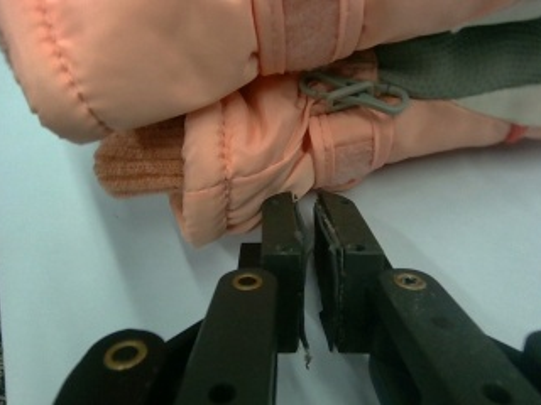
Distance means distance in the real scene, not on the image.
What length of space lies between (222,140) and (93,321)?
0.079m

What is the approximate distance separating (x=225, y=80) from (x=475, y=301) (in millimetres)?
99

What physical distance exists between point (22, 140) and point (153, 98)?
12.4 centimetres

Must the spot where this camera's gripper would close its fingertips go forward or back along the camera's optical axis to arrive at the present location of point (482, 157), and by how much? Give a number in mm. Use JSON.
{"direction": "forward", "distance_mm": 23}

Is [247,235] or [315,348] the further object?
[247,235]

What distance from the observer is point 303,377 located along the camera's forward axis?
0.090 meters

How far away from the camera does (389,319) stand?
6.5 centimetres

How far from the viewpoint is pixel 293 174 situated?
3.92 inches

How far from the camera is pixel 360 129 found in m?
0.116

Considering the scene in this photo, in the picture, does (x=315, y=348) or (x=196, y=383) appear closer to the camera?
(x=196, y=383)

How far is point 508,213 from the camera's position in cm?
12.3

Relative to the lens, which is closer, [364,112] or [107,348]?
[107,348]

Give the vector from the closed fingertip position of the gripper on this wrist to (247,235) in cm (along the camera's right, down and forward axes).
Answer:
(-1.7, 0.4, 0.7)

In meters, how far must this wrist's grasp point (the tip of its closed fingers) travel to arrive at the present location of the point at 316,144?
0.025

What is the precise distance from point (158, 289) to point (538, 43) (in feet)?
0.439

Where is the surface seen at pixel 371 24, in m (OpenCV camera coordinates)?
(0.026, -0.045, 0.093)

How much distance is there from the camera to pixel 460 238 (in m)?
0.122

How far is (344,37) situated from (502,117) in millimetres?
46

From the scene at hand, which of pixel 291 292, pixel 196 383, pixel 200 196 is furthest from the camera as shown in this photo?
pixel 200 196

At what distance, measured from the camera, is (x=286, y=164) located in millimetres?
103

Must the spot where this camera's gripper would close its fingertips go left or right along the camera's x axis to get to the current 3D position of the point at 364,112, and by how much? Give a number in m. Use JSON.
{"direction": "right", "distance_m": 0.020}

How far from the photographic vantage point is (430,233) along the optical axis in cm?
12.5

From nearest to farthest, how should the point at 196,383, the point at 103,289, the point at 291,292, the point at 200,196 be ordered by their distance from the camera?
the point at 196,383
the point at 291,292
the point at 200,196
the point at 103,289

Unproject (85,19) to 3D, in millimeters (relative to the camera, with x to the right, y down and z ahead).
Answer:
(-42, -41, 82)

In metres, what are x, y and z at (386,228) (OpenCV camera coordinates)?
(0.040, 0.009, 0.128)

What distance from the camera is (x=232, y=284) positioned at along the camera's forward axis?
7.1 cm
